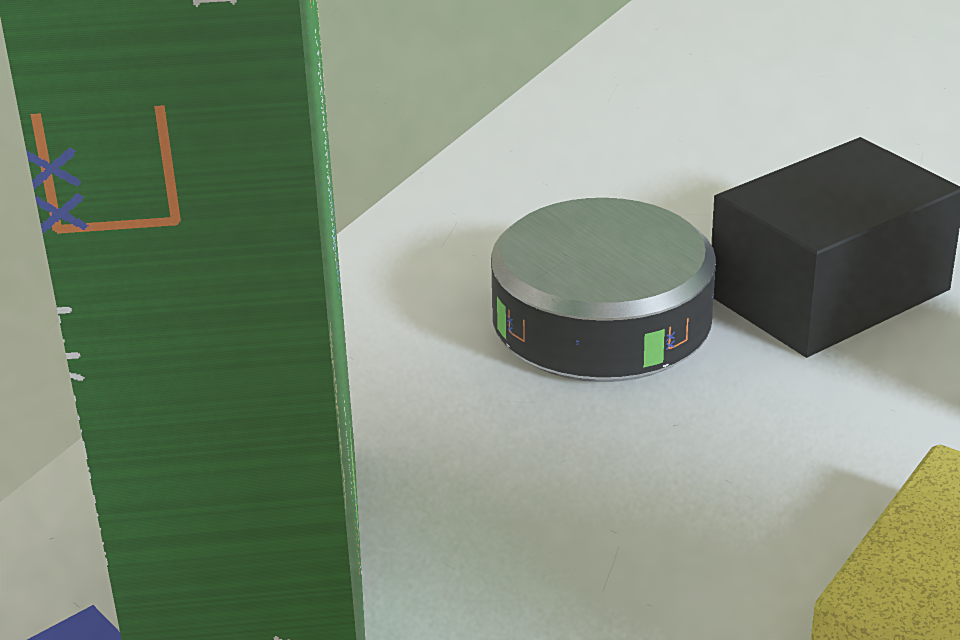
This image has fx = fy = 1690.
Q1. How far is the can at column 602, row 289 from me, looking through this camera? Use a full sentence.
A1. The can at column 602, row 289 sits 24.2 in from the camera.

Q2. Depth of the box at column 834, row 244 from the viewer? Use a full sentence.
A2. From the lens, the box at column 834, row 244 is about 24.2 in away.

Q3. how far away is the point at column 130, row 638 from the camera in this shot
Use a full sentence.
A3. The point at column 130, row 638 is at a depth of 14.7 in.

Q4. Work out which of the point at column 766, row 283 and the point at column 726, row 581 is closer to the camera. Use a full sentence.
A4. Between the point at column 766, row 283 and the point at column 726, row 581, the one more in the foreground is the point at column 726, row 581.

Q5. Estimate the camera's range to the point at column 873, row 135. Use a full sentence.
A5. The camera is separated from the point at column 873, row 135 by 30.9 in.

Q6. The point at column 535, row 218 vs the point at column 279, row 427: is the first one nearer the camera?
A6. no

